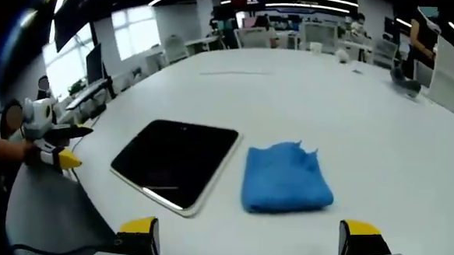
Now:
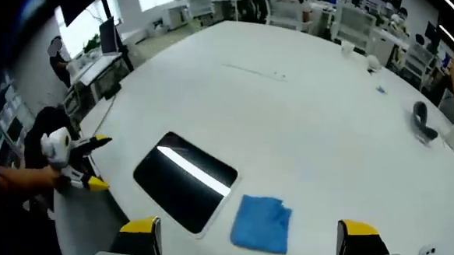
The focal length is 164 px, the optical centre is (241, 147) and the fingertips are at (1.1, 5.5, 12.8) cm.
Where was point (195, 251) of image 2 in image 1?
[189, 238]
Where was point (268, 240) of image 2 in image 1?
[299, 190]
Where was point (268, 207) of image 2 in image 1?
[284, 153]
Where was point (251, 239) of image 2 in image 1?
[275, 194]
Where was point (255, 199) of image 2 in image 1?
[264, 150]
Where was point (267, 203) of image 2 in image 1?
[280, 149]
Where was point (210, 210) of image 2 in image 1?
[207, 174]
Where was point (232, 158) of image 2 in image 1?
[230, 126]
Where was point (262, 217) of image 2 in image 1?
[280, 165]
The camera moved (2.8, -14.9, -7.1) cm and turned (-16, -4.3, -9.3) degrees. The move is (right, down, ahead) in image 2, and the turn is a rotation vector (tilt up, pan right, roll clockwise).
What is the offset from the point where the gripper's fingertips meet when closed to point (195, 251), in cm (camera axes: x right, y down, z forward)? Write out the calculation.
In image 1: (189, 238)
Lens distortion: too large to triangulate
Estimated depth ≈ 25.4 cm
Right of the camera ≈ -8.5 cm
Down from the camera ≈ 19.5 cm
Offset = (right, down, depth) - fingertips = (-8.5, 19.5, 25.4) - (1.1, 5.5, 12.8) = (-9.6, 14.0, 12.6) cm
Between the fingers? no
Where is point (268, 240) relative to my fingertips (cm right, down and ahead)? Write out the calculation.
In image 1: (299, 190)
Lens distortion: too large to triangulate
Estimated depth ≈ 24.4 cm
Right of the camera ≈ 4.6 cm
Down from the camera ≈ 15.9 cm
Offset = (right, down, depth) - fingertips = (4.6, 15.9, 24.4) - (1.1, 5.5, 12.8) = (3.5, 10.4, 11.6) cm
Between the fingers? no
